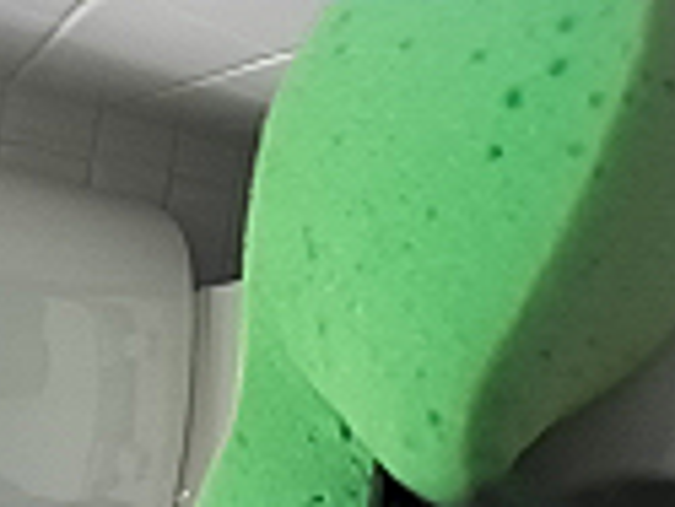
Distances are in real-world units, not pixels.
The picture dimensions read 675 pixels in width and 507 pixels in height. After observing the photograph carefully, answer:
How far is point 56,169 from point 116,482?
0.925ft

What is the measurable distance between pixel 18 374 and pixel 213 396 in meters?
0.122

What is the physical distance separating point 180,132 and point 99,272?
0.211m

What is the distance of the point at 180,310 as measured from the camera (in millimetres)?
353

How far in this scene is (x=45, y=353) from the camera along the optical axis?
0.305m

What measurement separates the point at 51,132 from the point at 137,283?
0.198 m

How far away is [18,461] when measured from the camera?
0.301 metres

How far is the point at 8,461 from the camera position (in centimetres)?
29.8

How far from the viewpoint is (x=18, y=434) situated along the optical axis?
0.982 feet

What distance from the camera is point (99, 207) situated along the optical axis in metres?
0.355

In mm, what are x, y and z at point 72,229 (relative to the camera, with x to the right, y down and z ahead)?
(-183, -17, 329)

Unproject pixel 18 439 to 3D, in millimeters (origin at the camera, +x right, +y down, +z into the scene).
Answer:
(-202, 119, 300)

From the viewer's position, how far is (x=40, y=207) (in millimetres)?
323

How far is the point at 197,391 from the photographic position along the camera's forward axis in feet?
1.164

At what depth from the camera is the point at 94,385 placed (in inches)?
12.57

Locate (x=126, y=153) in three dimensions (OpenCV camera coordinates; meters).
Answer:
(-0.207, -0.098, 0.466)

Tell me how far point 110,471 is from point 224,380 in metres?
0.099

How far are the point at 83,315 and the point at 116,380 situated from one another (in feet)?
0.164
